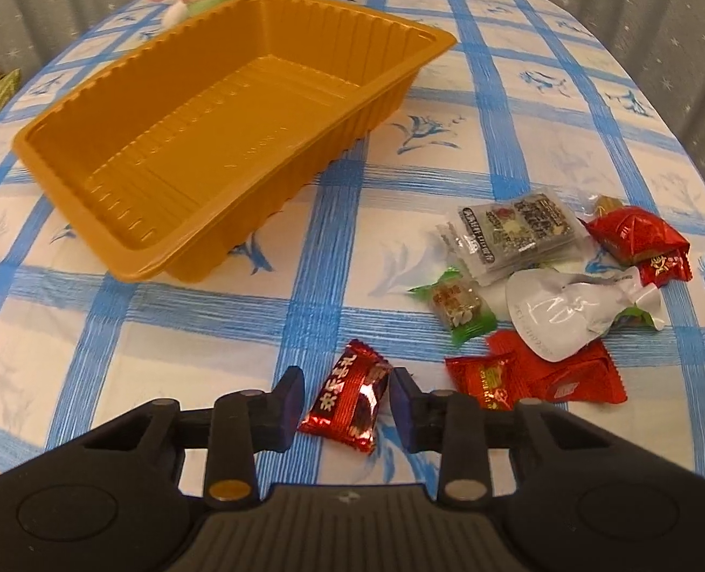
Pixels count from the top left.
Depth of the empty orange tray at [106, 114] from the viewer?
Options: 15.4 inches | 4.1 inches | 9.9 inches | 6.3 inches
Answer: 9.9 inches
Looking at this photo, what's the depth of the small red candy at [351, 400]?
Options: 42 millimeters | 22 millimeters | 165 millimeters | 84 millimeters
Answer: 165 millimeters
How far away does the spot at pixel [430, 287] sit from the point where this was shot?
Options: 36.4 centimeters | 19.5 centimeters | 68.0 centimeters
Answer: 19.5 centimeters
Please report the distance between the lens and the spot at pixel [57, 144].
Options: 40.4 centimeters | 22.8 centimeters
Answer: 22.8 centimeters
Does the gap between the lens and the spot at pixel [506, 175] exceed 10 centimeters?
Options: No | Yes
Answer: Yes
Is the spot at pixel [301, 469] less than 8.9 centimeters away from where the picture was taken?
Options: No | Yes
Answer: No
